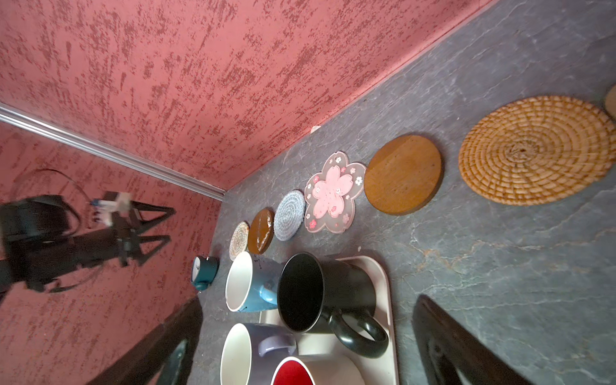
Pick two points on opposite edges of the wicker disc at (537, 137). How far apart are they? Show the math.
True span ≈ 10.6 cm
Edge pixels: (537, 96), (537, 204)
Span in pixels = 204 - 96 = 108 px
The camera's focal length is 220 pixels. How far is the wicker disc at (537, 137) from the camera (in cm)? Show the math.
Distance = focal length × true span / span in pixels = 220 × 10.6 / 108 = 21.6 cm
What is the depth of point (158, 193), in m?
0.80
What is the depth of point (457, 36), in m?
0.32
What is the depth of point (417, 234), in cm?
26.5
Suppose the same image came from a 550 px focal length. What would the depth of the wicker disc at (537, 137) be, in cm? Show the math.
Distance = focal length × true span / span in pixels = 550 × 10.6 / 108 = 54.0 cm
